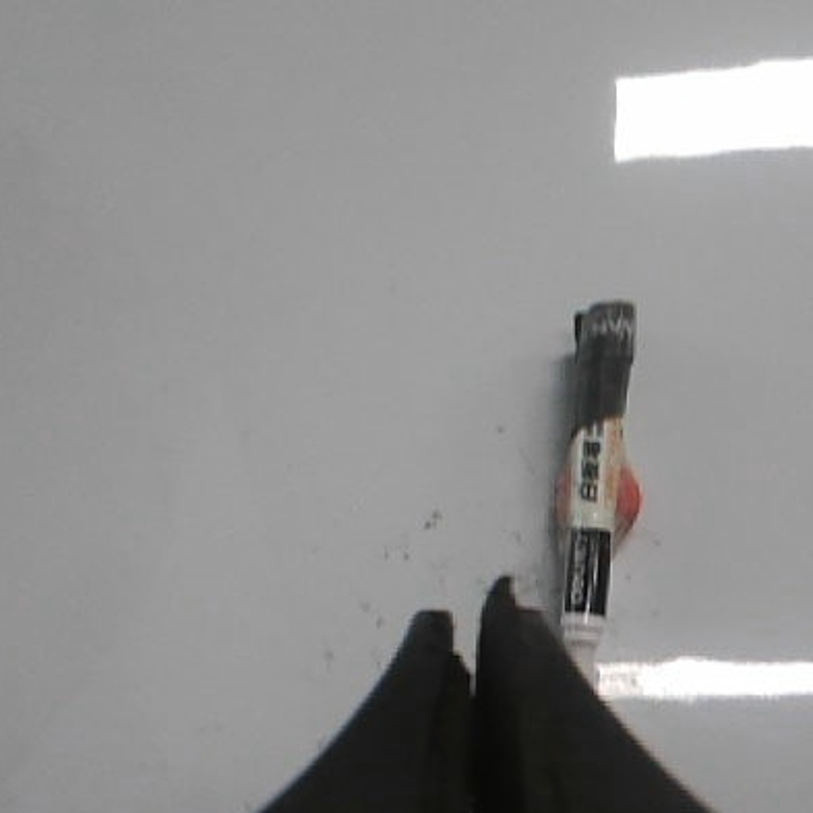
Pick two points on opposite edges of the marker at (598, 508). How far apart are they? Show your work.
Actual size ≈ 11.6 cm
Edge pixels: (598, 303), (598, 642)
Apparent size = 642 - 303 = 339 px
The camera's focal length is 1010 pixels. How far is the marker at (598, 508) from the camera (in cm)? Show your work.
Distance = focal length · actual size / apparent size = 1010 · 11.6 / 339 = 34.6 cm
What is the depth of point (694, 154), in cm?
40.1
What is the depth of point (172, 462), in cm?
37.3
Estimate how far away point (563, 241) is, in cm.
39.3
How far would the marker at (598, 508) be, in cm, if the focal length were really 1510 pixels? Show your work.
Distance = focal length · actual size / apparent size = 1510 · 11.6 / 339 = 51.7 cm
